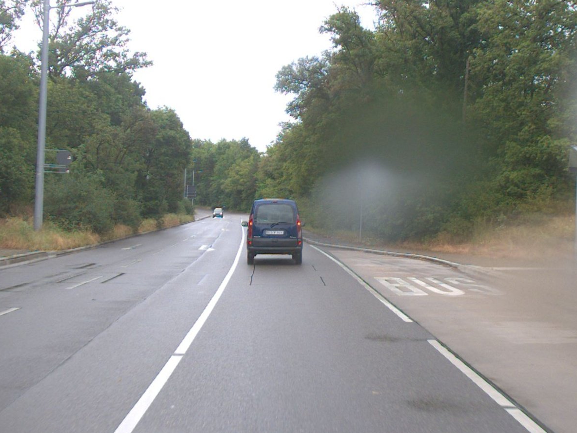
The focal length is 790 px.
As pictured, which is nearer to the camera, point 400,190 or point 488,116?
point 400,190

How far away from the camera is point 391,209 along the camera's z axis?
3343cm

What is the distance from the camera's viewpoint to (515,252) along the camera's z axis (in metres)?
25.5

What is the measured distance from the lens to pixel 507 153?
103 feet

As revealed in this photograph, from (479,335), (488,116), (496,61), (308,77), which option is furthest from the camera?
(308,77)

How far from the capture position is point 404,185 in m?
32.8

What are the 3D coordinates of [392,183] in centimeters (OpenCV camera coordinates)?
(443, -135, 3344)

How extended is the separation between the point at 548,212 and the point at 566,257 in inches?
260

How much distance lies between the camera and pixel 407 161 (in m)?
33.4

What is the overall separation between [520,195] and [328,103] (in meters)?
14.3

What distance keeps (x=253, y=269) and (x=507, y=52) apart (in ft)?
52.1

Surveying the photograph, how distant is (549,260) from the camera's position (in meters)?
22.4

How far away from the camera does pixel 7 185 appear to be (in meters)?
44.9

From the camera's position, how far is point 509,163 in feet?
102

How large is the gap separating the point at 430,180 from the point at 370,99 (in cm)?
677

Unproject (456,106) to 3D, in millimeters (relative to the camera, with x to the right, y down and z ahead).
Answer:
(7981, -4963, 37048)

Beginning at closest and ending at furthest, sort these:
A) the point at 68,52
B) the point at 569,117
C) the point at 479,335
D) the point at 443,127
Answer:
the point at 479,335
the point at 569,117
the point at 443,127
the point at 68,52

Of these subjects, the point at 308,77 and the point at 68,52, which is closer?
the point at 308,77

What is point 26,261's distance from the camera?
22.7m

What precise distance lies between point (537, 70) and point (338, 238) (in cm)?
1369

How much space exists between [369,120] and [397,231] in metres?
6.32

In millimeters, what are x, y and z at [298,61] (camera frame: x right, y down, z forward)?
(555, -7787, 41487)

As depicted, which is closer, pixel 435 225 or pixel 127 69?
pixel 435 225
